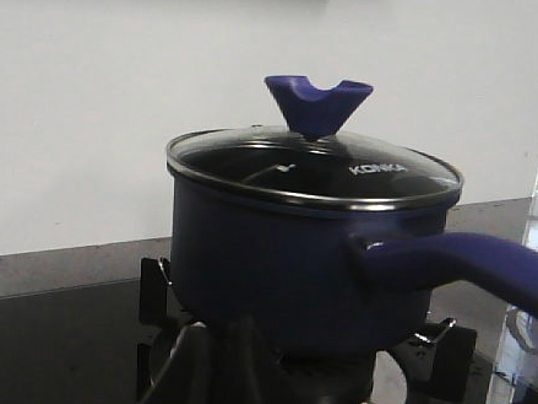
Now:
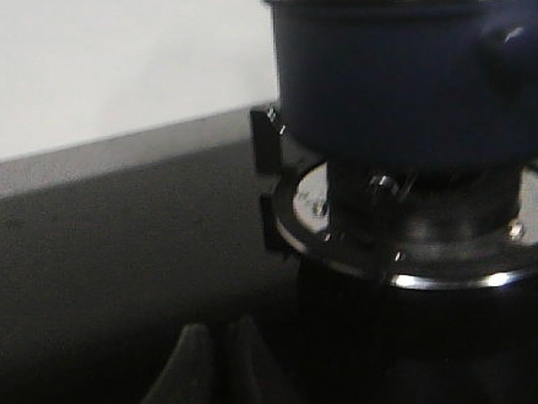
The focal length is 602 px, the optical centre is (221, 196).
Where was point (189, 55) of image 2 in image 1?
[89, 188]
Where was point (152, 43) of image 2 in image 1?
[54, 173]
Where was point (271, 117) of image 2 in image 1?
[162, 267]
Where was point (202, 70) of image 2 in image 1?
[100, 203]
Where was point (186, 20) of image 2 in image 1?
[91, 156]
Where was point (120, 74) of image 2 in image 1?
[17, 198]
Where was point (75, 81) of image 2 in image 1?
out of view
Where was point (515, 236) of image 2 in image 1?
out of view
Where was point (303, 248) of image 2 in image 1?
out of view
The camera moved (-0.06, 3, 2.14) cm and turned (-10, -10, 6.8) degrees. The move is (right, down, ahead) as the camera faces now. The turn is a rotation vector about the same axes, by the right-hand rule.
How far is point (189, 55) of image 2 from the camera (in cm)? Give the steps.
Same point in image 1: (89, 188)
Lens distortion: small
Without the rotation = (89, 188) rotated by (10, 10, -6.8) degrees = (189, 92)
Parallax in y = 92 - 55 = 37 px
Pixels from centre = 92 - 196 = -104 px
Depth = (focal length · move down - pixels from centre · move ahead) / parallax = (602 · 3 - (-104) · 2.14) / 37 = (1806 - (-222.56)) / 37 = 2028.56 / 37 = 54.8 cm
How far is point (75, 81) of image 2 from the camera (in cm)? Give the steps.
Same point in image 1: out of view, so can't triangulate
Depth by eye ≈ 53.3 cm
